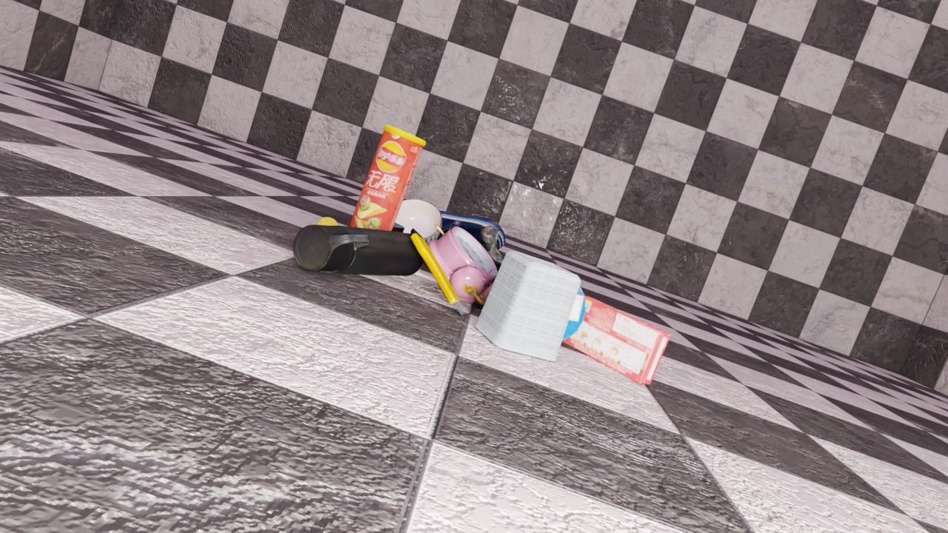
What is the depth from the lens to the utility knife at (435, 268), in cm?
97.5
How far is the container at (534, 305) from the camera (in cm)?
85.7
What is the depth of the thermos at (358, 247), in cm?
95.4
